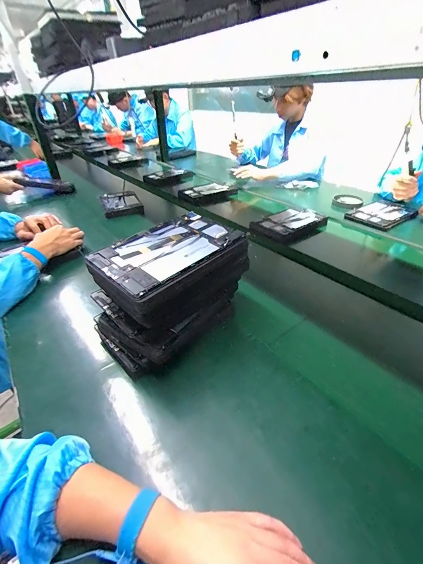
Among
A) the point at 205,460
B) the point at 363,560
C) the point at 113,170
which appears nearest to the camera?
the point at 363,560

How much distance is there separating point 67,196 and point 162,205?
29.74 inches

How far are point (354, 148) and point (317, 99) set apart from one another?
332 mm

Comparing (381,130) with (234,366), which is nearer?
(234,366)

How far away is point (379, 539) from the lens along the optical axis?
0.289 m

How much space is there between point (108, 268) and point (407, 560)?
19.07 inches

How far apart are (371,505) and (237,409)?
0.608 feet

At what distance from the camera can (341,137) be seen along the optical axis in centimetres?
152.5

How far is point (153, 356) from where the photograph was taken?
45.0cm

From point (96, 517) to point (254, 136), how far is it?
1916 mm

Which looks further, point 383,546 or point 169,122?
point 169,122

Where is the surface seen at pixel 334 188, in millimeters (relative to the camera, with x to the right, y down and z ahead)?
(635, -481, 1412)

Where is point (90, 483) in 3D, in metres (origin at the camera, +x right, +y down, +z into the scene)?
(-0.130, 0.218, 0.295)

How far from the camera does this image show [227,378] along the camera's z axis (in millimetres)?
451

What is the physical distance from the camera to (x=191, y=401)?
0.421 metres

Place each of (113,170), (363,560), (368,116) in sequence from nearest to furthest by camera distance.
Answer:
(363,560), (368,116), (113,170)

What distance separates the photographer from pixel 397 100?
1.333 m

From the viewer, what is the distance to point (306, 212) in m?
1.012

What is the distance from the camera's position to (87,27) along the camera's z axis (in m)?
0.948

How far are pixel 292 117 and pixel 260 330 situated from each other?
1522 millimetres

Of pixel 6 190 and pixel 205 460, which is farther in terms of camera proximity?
pixel 6 190

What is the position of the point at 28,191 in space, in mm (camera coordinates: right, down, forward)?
(-1028, -509, 1534)

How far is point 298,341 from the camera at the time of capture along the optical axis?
53.4 centimetres
